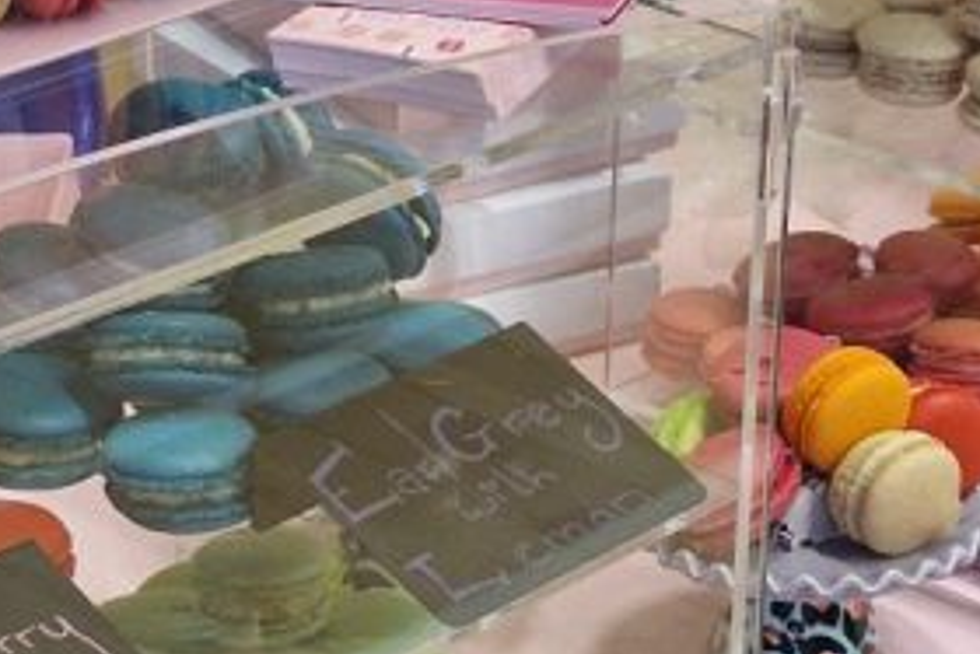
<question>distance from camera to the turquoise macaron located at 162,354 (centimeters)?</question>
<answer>around 100.5 centimeters</answer>
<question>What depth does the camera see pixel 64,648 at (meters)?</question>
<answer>around 1.007 meters</answer>
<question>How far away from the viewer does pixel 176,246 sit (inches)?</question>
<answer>around 38.9 inches</answer>
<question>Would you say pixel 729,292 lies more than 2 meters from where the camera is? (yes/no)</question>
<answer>no</answer>
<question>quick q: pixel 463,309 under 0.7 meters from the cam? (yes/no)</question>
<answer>no</answer>
